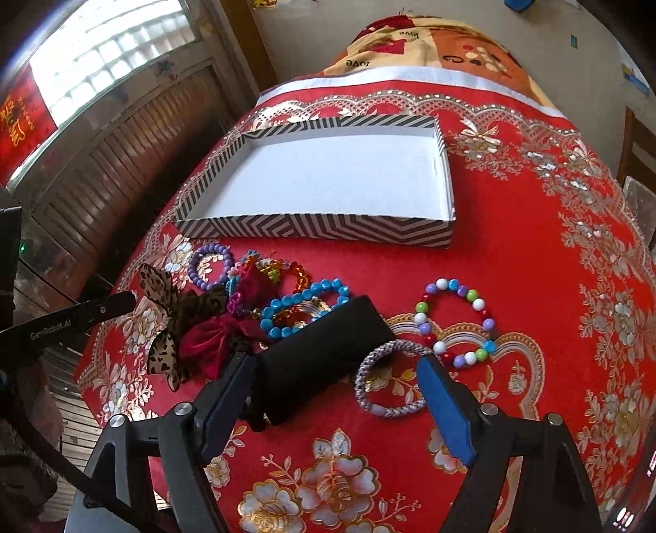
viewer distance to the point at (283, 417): 6.5 in
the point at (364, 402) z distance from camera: 5.9 in
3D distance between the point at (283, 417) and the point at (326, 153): 13.2 in
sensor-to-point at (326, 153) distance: 13.0 in
